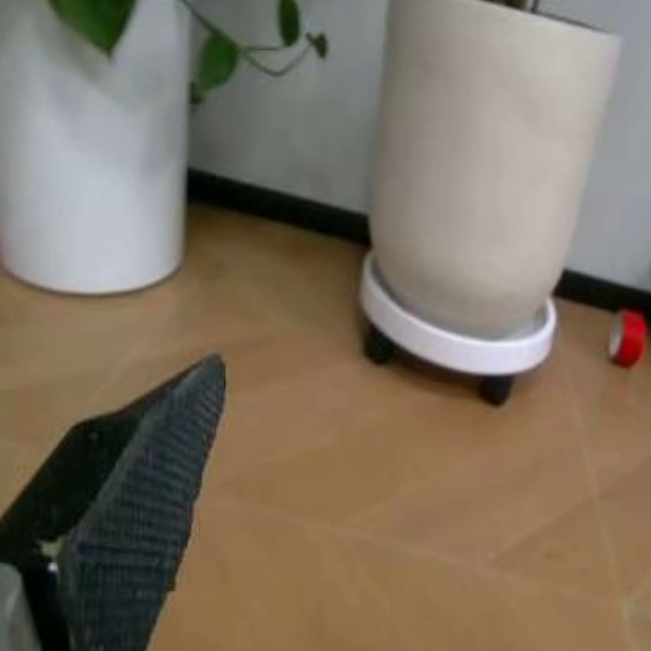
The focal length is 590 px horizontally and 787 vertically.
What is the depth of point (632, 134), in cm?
143.0
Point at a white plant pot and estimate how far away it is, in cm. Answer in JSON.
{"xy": [482, 163], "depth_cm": 94.1}
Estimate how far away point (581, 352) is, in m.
1.36
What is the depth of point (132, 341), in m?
1.04
